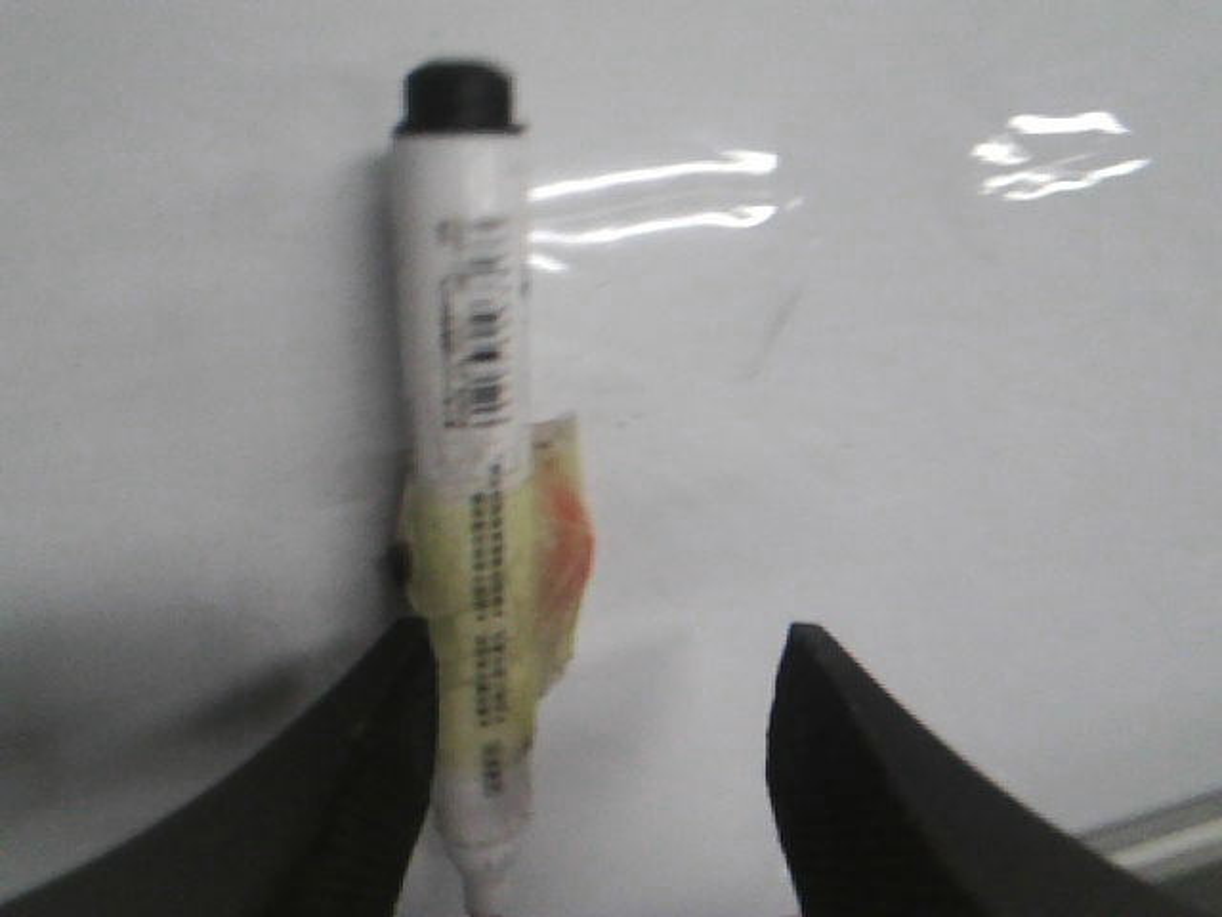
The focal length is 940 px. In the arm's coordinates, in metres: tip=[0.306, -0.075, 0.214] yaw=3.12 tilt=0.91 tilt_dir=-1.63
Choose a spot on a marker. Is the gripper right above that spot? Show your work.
Marker: pixel (466, 480)
Where the gripper would land: (577, 785)
Offset right in the image ≈ -0.018 m
Offset up in the image ≈ 0.019 m
Image right, in the arm's axes = (cos(yaw), sin(yaw)) = (cos(3.12), sin(3.12)) = (-1.000, 0.022)
Image up, in the arm's axes = (-sin(yaw), cos(yaw)) = (-0.022, -1.000)
Move = offset right * image right + offset up * image up = -0.018 * (-1.000, 0.022) + 0.019 * (-0.022, -1.000) = (0.018, -0.019) m
New position = tip + move = (0.306, -0.075) + (0.018, -0.019) = (0.324, -0.094) m
Length of the move = sqrt(0.018^2 + (-0.019)^2) = 0.026 m
Lined up (within 0.02 m)? 0.026 >= 0.02, so no
